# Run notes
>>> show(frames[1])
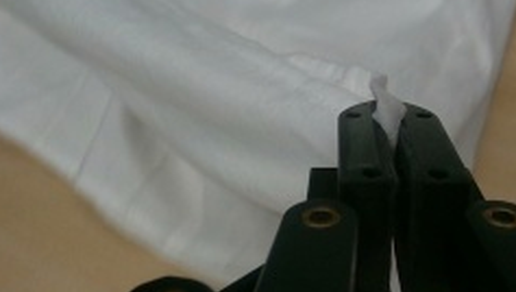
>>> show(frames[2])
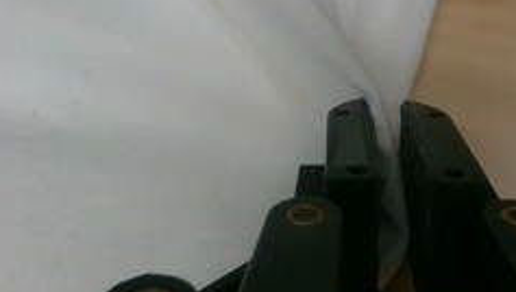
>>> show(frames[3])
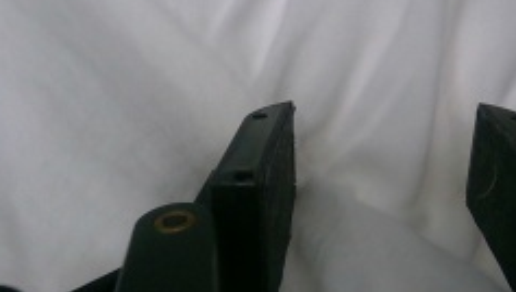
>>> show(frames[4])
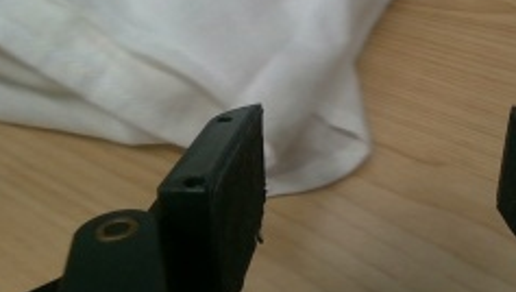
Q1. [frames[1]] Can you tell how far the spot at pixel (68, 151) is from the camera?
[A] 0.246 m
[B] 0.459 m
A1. A

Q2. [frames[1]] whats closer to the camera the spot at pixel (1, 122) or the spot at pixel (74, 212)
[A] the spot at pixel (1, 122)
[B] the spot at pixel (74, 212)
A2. B

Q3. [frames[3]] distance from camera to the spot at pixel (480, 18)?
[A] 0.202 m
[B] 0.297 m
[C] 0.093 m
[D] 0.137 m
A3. A

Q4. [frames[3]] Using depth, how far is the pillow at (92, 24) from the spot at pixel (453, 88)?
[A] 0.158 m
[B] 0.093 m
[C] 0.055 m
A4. A

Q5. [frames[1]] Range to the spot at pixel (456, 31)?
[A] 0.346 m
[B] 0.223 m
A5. B

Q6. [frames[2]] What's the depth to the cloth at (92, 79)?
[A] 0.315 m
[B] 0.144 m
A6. B

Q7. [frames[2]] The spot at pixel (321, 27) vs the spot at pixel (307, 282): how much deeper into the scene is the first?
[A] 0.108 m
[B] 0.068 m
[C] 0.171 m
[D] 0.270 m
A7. B

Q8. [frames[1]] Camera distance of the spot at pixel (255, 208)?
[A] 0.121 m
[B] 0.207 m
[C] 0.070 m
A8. B

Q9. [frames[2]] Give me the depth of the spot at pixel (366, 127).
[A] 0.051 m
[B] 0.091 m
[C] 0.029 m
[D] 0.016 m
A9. B

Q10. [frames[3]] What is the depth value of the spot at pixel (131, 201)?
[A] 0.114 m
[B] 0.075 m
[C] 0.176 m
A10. C

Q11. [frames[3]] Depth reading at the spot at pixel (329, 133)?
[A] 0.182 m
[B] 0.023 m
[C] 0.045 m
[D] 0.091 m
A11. A

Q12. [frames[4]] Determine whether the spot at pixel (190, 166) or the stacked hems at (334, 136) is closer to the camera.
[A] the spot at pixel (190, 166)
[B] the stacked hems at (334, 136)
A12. A

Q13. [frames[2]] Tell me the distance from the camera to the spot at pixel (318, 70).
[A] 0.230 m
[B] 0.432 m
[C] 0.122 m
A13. C

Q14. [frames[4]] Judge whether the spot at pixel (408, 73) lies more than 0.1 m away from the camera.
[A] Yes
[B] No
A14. A

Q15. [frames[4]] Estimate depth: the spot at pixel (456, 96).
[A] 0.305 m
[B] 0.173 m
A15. B

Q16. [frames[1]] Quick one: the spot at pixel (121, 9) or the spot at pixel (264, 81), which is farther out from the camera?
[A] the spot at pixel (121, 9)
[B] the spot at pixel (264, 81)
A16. A

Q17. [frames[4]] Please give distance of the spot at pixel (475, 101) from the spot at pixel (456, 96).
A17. 0.008 m.

